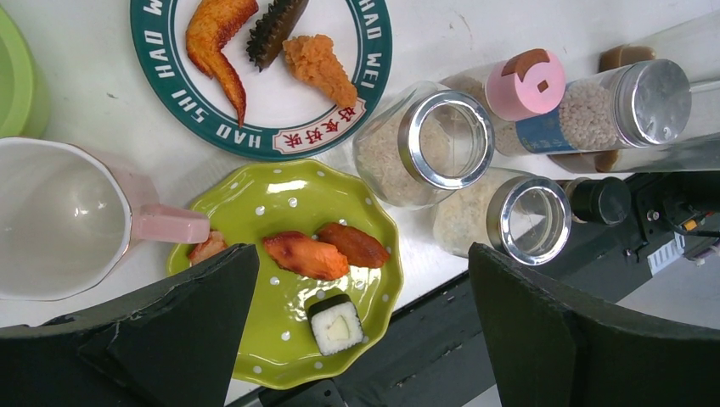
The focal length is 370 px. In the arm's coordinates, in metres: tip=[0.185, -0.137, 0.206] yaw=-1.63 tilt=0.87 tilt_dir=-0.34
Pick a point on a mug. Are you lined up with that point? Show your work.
Mug: at (81, 208)
Where the gripper would land if lowered vertically: (300, 218)
Gap right in the picture ≈ -0.162 m
Gap up in the picture ≈ 0.011 m
Picture right, in the arm's axes = (cos(yaw), sin(yaw)) = (cos(-1.63), sin(-1.63)) = (-0.059, -0.998)
Picture up, in the arm's axes = (-sin(yaw), cos(yaw)) = (0.998, -0.059)
Move = gap right × picture right + gap up × picture up = -0.162 × (-0.059, -0.998) + 0.011 × (0.998, -0.059) = (0.021, 0.161) m
Target = tip + move = (0.185, -0.137) + (0.021, 0.161) = (0.206, 0.024) m
Length of the move = √(0.021² + 0.161²) = 0.162 m
Lined up (within 0.02 m)? 0.162 ≥ 0.02, so no
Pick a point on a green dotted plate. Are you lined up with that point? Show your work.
Green dotted plate: at (281, 197)
Where the gripper would land if lowered vertically: (300, 218)
Gap right in the picture ≈ -0.015 m
Gap up in the picture ≈ 0.019 m
Picture right, in the arm's axes = (cos(yaw), sin(yaw)) = (cos(-1.63), sin(-1.63)) = (-0.059, -0.998)
Picture up, in the arm's axes = (-sin(yaw), cos(yaw)) = (0.998, -0.059)
Move = gap right × picture right + gap up × picture up = -0.015 × (-0.059, -0.998) + 0.019 × (0.998, -0.059) = (0.020, 0.014) m
Target = tip + move = (0.185, -0.137) + (0.020, 0.014) = (0.205, -0.123) m
Length of the move = √(0.020² + 0.014²) = 0.024 m
Lined up (within 0.02 m)? 0.024 ≥ 0.02, so no
